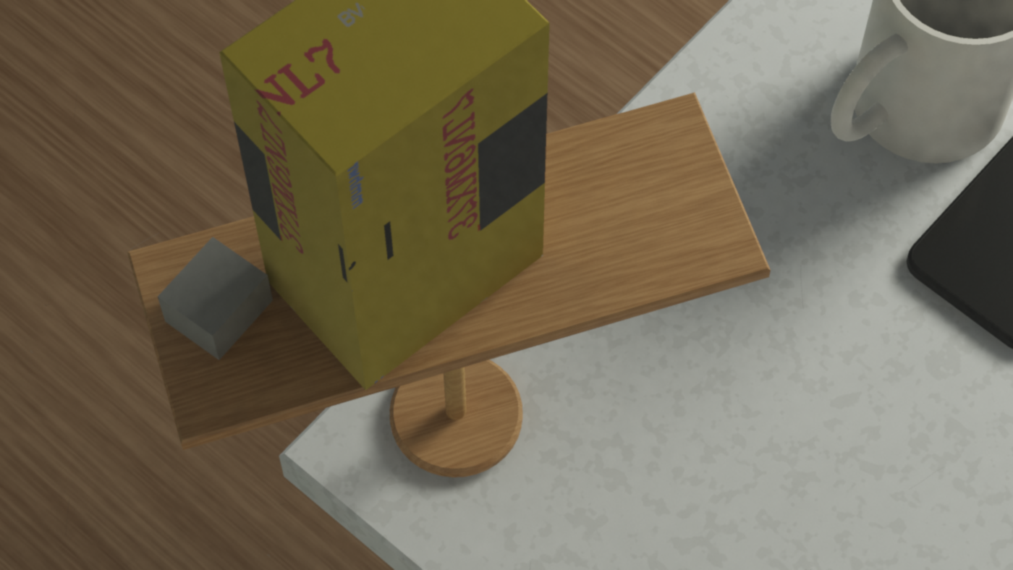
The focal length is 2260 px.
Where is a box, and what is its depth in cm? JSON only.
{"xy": [392, 163], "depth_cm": 76.5}
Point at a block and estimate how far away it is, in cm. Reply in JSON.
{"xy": [215, 298], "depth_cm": 89.0}
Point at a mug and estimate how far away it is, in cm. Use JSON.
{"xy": [930, 78], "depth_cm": 106.3}
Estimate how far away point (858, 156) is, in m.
1.130
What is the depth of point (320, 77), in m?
0.759
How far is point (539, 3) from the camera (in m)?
2.182
